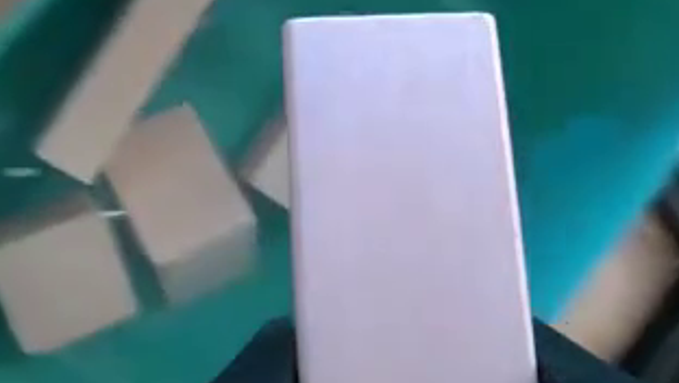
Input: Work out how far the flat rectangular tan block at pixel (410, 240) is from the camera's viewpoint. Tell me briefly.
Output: The flat rectangular tan block at pixel (410, 240) has a depth from the camera of 8.7cm.
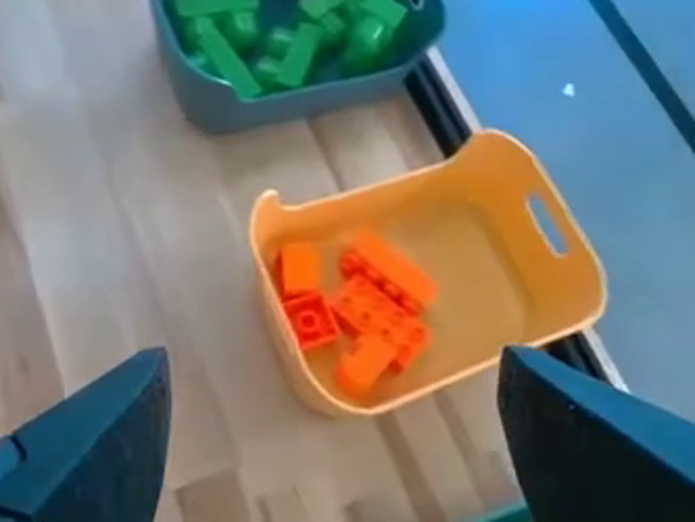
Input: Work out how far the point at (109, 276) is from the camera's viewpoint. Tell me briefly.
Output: The point at (109, 276) has a depth from the camera of 43.3cm.
